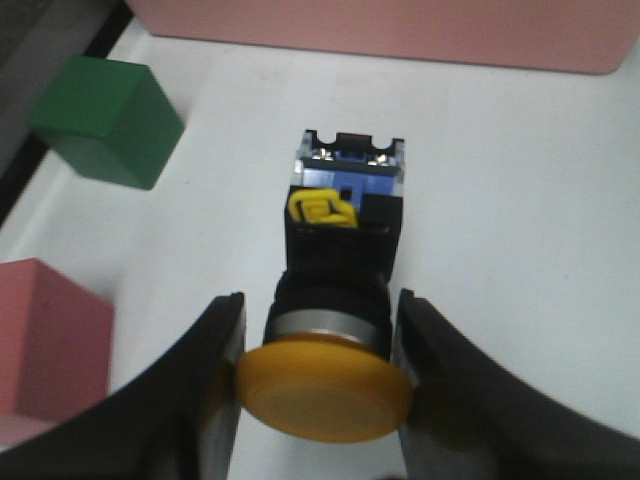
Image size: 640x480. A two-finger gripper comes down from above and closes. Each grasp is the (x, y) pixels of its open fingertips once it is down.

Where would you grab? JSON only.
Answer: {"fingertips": [[53, 169], [178, 93]]}

